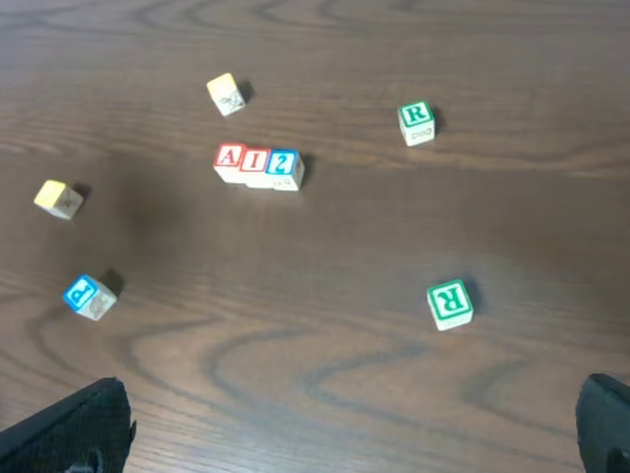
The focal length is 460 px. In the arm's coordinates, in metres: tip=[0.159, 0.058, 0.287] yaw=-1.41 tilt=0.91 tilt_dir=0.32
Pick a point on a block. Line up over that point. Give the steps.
Block: at (446, 296)
Where the gripper would land: (424, 459)
Error right in the picture ≈ 0.028 m
Error up in the picture ≈ 0.122 m
Picture right, in the arm's axes = (cos(yaw), sin(yaw)) = (cos(-1.41), sin(-1.41)) = (0.160, -0.987)
Picture up, in the arm's axes = (-sin(yaw), cos(yaw)) = (0.987, 0.160)
Move = error right * picture right + error up * picture up = 0.028 * (0.160, -0.987) + 0.122 * (0.987, 0.160) = (0.125, -0.008) m
Target = tip + move = (0.159, 0.058) + (0.125, -0.008) = (0.284, 0.050) m
Distance to move = sqrt(0.125^2 + (-0.008)^2) = 0.125 m
Lined up before the move (within 0.02 m)? 0.125 >= 0.02, so no
